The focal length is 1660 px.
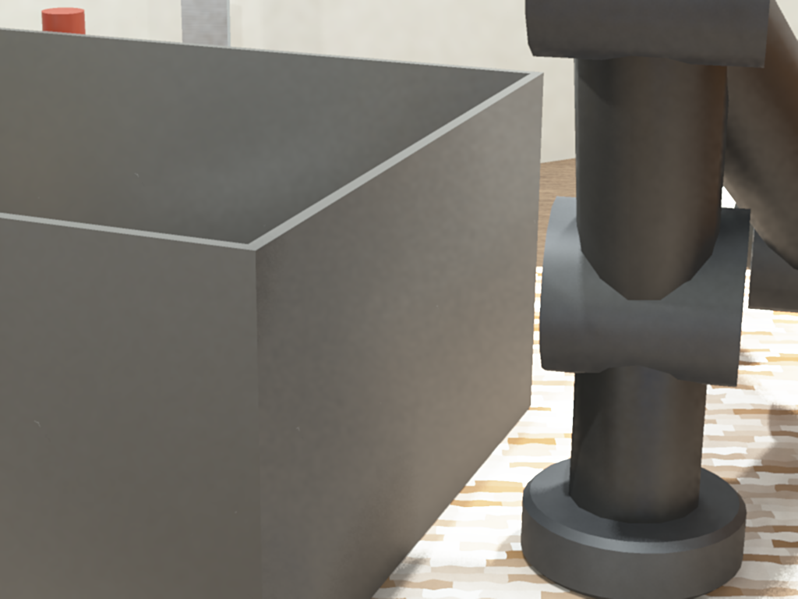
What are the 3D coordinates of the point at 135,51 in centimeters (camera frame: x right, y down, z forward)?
(-17.6, -16.5, 110.8)

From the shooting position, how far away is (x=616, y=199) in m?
0.763

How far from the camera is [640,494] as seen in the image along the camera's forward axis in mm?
846

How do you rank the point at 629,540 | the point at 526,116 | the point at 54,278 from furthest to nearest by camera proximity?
the point at 526,116
the point at 629,540
the point at 54,278

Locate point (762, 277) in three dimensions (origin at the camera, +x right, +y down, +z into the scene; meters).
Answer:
(0.209, -0.013, 0.953)

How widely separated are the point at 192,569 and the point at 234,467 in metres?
0.057

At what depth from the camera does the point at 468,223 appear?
0.913 metres

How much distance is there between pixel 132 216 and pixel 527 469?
34.2cm

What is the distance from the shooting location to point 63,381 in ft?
2.350

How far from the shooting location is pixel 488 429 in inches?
39.35

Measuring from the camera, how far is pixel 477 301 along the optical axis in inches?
37.26

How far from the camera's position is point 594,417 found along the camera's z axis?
845 millimetres

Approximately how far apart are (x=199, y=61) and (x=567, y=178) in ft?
13.504

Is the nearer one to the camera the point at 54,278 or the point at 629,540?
the point at 54,278

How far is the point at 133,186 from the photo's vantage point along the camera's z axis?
1.140 meters

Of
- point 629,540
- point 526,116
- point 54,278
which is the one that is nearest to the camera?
point 54,278

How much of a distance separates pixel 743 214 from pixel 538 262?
3511 mm

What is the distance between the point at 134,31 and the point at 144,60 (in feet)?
11.362

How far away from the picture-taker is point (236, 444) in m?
0.693

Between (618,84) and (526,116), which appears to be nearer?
(618,84)

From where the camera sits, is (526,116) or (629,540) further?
(526,116)

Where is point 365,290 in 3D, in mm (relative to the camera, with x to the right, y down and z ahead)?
(-16, -4, 780)

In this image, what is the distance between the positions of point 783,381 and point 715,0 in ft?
1.718
